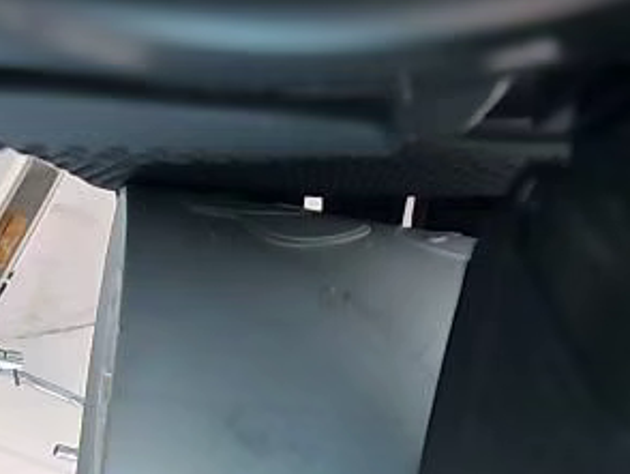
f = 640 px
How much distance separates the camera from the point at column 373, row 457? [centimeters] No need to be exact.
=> That's 8 centimeters.
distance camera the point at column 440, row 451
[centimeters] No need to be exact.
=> The camera is 7 centimeters from the point at column 440, row 451.
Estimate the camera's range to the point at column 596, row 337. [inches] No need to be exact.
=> 2 inches or so.
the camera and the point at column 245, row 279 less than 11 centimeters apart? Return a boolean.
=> true
